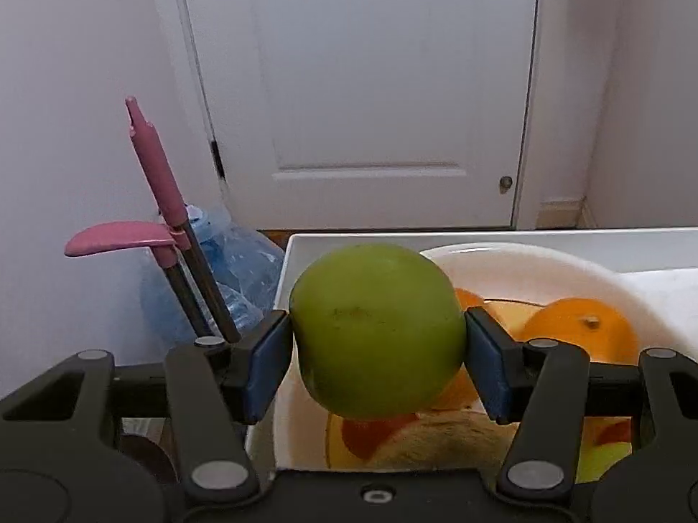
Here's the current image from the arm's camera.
The green apple near (379,325): how wide? (in millimetres)
Answer: 45 millimetres.
how far the red fruit near (355,438) from the orange near (587,322)
(in millimetres)
Answer: 112 millimetres.
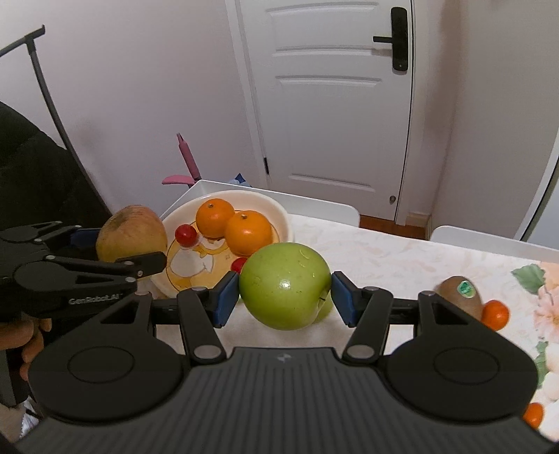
The big green apple near (284,281): how wide? (in millimetres)
Answer: 46 millimetres.
how far the sticker near (464,287) from the orange fruit near (249,229)
(in millimetres)
Answer: 260 millimetres.
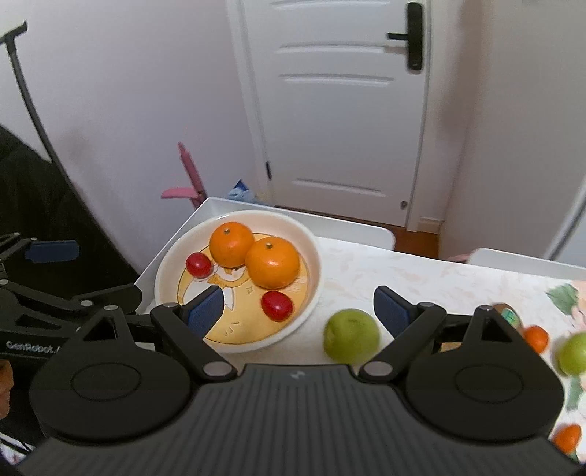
The orange fruit near (271,260): how wide? (in millimetres)
Answer: 58 millimetres.
how far the orange fruit near (271,260) from the small green fruit near (351,333)
(in millimetres)
Answer: 113 millimetres.
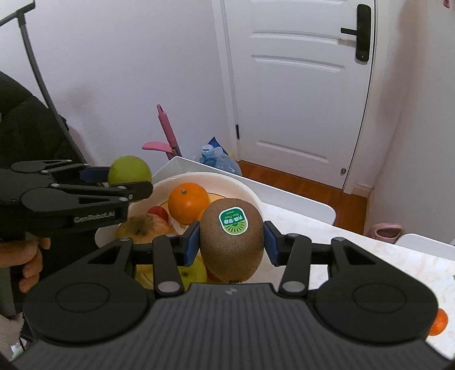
The sticker near (234,222): how wide? (in millimetres)
Answer: 16 millimetres.
how far the kiwi near (231,257) from the small orange fruit near (188,199)
(in millimetres)
Answer: 165 millimetres.
